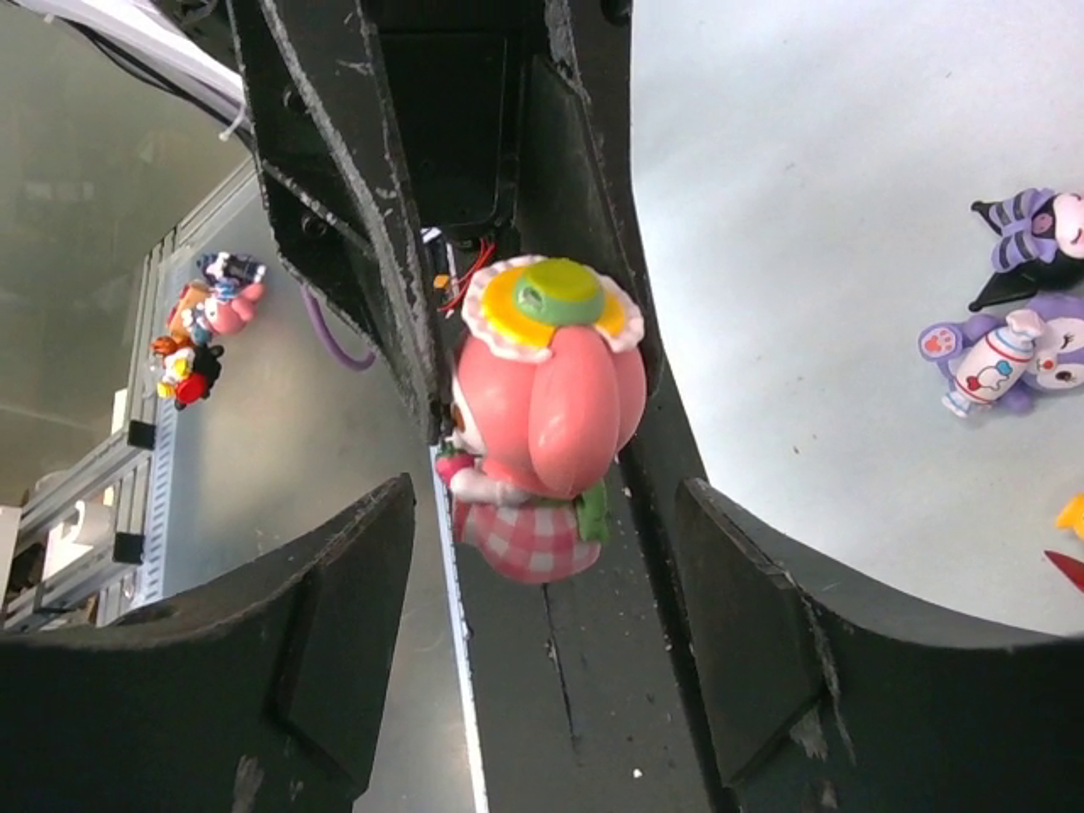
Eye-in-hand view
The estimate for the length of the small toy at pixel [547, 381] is 62mm.
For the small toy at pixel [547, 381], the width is 32mm.
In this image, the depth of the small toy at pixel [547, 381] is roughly 109mm.
